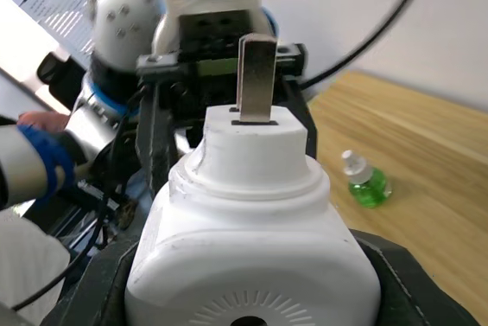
> Planning a pinch grasp on the bottle near (370, 186): how wide is it?
That'd be about 0.038 metres.
> What's the camera depth reading for the bottle near (370, 186)?
0.396 metres, roughly.
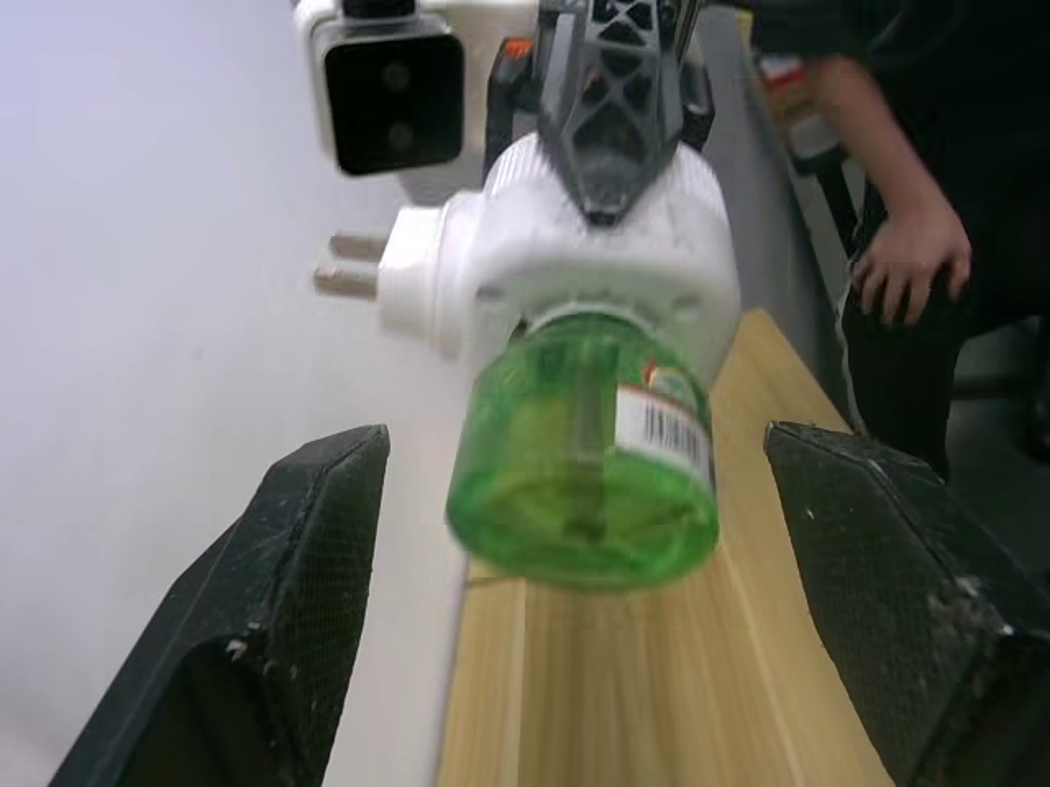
> Planning a pinch grasp on the green bottle: how wide is it?
That'd be about 0.039 metres.
> What's the camera depth reading for the green bottle?
0.090 metres, roughly.
